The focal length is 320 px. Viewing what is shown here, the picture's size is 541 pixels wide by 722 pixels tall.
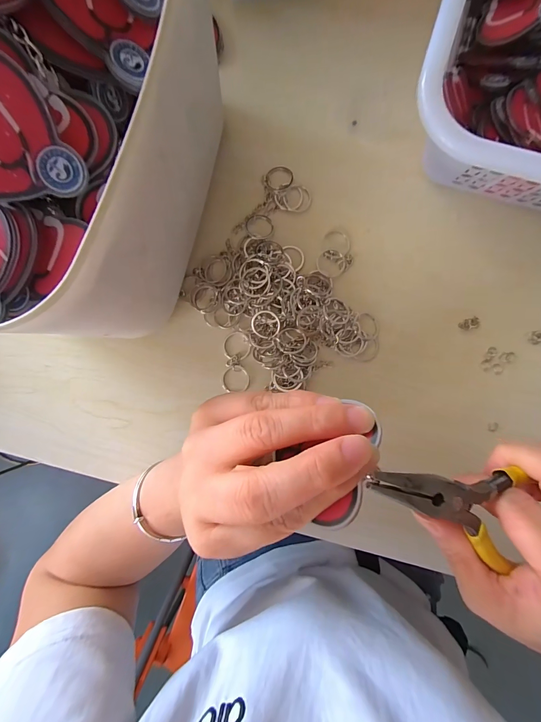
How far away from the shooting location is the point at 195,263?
0.912 ft

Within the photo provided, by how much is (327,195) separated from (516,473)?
0.242 m

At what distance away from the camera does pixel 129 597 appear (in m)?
0.268

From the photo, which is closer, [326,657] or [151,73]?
[151,73]

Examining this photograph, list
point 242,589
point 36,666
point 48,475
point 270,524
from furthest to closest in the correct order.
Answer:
point 48,475, point 242,589, point 36,666, point 270,524

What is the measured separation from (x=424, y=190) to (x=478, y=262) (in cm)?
7.6

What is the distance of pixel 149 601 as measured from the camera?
55.0 centimetres

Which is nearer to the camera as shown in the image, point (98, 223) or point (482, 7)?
point (98, 223)

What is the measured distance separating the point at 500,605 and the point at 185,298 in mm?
276

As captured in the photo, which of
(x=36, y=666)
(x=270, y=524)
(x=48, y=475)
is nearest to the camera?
(x=270, y=524)

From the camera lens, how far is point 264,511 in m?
0.108

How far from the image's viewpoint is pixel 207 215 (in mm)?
271

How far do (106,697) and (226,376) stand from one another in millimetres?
215

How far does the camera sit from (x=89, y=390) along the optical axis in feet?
0.942

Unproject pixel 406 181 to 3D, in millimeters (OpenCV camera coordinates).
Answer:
(115, -153, 272)

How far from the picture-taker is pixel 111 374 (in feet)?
0.933

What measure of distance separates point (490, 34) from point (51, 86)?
0.303 m

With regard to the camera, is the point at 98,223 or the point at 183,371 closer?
the point at 98,223

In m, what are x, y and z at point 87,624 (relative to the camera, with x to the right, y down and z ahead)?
(-0.125, 0.179, 0.218)

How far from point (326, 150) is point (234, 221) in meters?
0.099

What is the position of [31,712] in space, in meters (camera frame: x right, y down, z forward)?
(-0.131, 0.193, 0.176)

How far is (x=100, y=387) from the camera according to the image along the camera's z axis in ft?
0.937

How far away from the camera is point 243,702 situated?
186 millimetres
